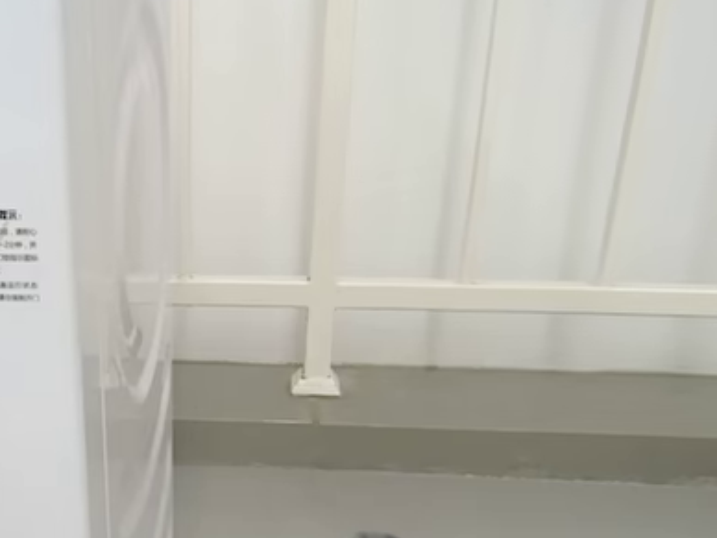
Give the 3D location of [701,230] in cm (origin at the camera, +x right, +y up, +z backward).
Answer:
(47.7, 4.2, -149.5)

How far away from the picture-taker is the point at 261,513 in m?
1.165

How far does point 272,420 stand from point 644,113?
0.611 metres

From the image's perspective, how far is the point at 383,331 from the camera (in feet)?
5.055

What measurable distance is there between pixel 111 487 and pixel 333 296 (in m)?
0.869

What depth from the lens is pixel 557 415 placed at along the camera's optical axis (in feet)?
4.507

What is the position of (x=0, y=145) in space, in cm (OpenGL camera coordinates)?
(-16.5, 6.0, -42.4)

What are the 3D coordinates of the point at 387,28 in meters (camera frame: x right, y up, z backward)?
(0.028, 0.321, -1.402)

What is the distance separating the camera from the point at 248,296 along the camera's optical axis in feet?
4.550

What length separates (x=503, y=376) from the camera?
1.533 meters

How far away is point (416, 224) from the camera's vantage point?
57.27 inches

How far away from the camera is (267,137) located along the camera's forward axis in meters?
1.404

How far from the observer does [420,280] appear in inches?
56.00

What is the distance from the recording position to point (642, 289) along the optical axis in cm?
141.9
